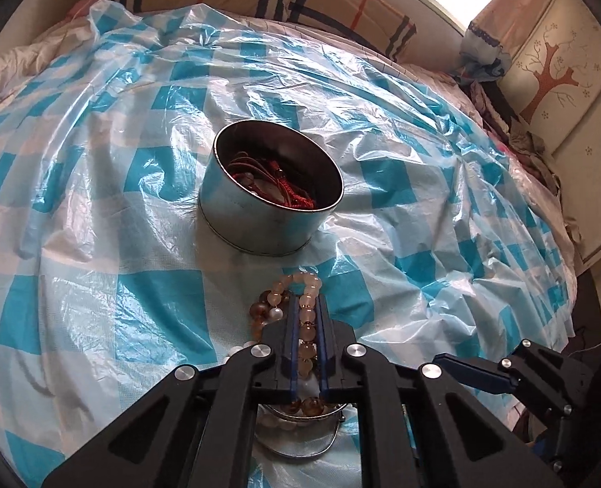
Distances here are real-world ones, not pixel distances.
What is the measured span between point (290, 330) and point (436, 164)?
301 mm

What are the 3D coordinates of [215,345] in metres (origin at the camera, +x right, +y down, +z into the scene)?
(-0.047, 0.056, 0.122)

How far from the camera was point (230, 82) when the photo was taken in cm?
26.2

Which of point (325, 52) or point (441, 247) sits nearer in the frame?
point (441, 247)

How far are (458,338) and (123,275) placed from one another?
0.800ft

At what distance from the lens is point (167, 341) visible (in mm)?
111

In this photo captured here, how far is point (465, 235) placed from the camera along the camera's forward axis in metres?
0.26

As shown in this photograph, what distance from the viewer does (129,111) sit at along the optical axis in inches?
6.96

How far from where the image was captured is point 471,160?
0.46 meters

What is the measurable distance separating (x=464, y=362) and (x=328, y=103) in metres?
0.34

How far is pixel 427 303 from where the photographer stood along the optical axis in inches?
7.41

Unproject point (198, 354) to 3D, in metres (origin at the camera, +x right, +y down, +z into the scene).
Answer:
(-0.055, 0.059, 0.115)

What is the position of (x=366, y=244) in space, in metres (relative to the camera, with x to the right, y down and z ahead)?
(0.055, 0.000, 0.202)

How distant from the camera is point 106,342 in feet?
0.28

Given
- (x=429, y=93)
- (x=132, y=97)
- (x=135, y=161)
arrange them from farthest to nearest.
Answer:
(x=429, y=93) → (x=132, y=97) → (x=135, y=161)

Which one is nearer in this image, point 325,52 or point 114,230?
point 114,230

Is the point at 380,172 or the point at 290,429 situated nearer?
the point at 290,429

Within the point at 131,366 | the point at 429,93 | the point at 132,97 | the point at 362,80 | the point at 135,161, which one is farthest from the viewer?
the point at 429,93

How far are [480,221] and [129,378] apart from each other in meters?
0.46

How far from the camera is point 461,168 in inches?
12.64

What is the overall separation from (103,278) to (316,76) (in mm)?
469

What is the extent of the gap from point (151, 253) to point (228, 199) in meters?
0.06

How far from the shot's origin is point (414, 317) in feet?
0.57
